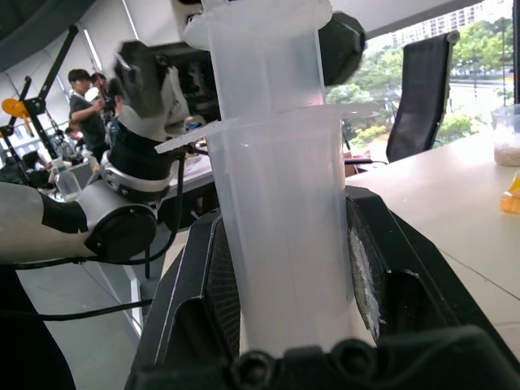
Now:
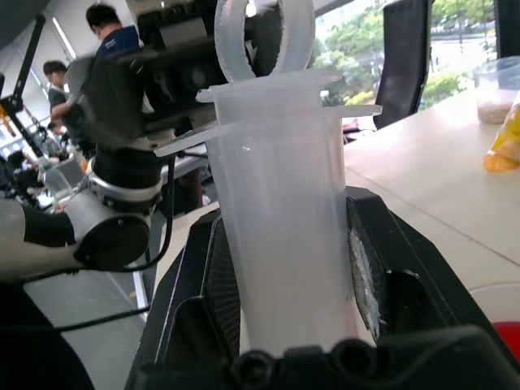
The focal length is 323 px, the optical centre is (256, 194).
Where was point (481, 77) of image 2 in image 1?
[499, 120]
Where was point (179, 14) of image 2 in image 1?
hidden
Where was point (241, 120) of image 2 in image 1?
moved
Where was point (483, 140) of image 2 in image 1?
[499, 181]
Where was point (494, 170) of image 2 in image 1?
[511, 211]
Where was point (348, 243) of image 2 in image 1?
on the gripper
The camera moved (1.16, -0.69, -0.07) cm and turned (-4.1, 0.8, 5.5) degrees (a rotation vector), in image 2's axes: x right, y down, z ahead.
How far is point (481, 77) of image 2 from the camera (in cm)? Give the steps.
Match in image 1: (499, 120)
Lens distortion: small
With the camera's turn undone = (499, 120) rotated by (4.1, -0.8, -5.5) degrees = (488, 73)
Disparity in x = 488 - 481 = 7 px, too small to triangulate
Estimated depth ≈ 55.3 cm
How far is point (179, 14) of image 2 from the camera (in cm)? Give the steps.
Match in image 1: hidden, so can't triangulate
Estimated depth ≈ 14.8 cm
